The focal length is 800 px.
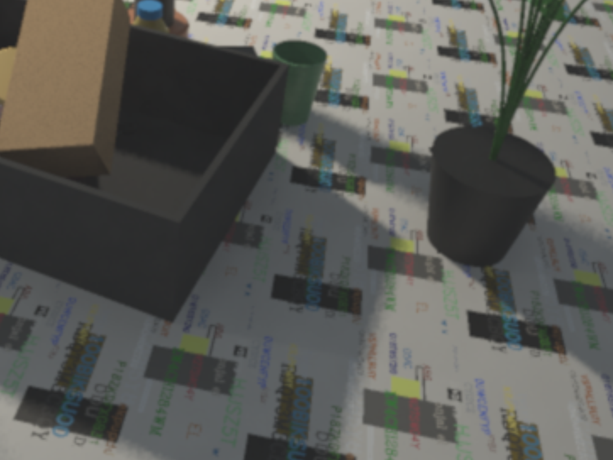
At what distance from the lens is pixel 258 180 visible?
903 millimetres

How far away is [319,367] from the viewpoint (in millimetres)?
720

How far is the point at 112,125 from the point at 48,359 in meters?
0.224

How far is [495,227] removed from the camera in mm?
804

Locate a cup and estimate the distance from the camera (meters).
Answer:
(300, 78), 0.947 meters

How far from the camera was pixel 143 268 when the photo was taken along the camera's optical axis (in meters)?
0.697

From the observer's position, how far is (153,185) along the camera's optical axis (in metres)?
0.867

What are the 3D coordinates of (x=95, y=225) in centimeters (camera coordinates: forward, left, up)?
(68.4, 18.3, 0.2)

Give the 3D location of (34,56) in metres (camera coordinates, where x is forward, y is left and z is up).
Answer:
(0.739, 0.264, 0.167)

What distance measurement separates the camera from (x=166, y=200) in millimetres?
851

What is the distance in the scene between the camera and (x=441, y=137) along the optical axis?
831 millimetres

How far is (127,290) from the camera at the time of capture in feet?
2.365

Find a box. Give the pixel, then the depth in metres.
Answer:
[66, 83], 0.720 metres
